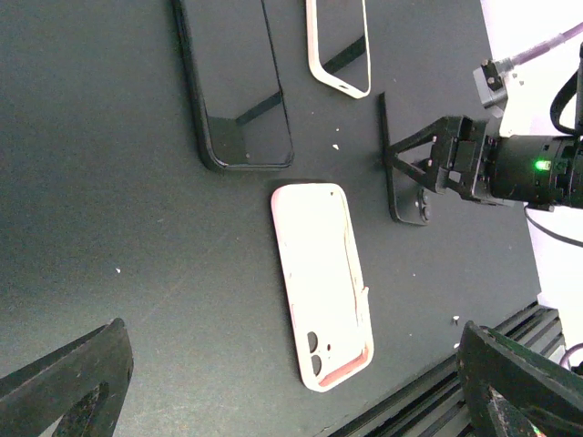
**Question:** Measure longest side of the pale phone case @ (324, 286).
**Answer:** 154 millimeters

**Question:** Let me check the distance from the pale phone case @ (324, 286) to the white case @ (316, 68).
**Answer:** 187 millimeters

